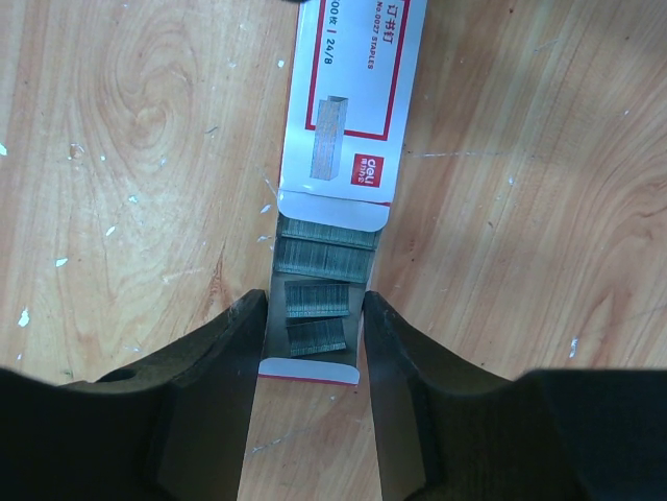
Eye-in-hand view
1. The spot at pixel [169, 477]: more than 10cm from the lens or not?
Nope
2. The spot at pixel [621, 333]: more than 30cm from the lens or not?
Nope
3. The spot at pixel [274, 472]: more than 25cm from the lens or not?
Nope
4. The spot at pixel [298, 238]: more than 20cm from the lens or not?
Nope
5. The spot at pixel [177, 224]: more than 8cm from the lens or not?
Yep
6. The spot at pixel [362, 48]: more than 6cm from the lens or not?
Yep
